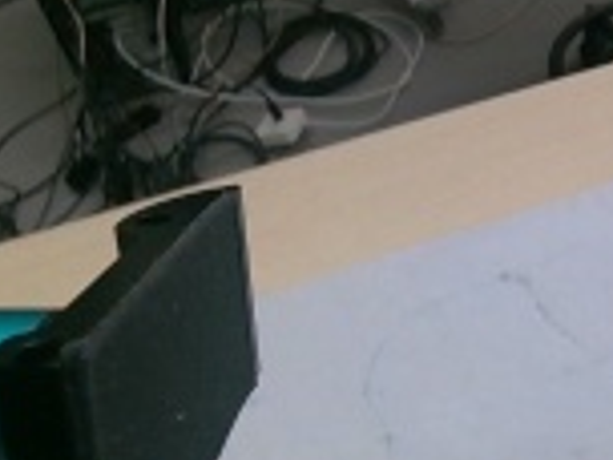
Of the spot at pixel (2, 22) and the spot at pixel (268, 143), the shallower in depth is the spot at pixel (268, 143).
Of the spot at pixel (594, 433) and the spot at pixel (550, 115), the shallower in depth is the spot at pixel (594, 433).
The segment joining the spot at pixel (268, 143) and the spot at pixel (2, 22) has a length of 68 cm.
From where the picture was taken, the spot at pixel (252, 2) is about 165 cm away.
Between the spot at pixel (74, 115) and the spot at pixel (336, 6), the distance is 50 cm.
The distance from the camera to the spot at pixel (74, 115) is 158 cm.
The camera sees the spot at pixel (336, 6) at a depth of 166 cm.
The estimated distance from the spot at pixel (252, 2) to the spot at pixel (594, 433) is 146 cm.
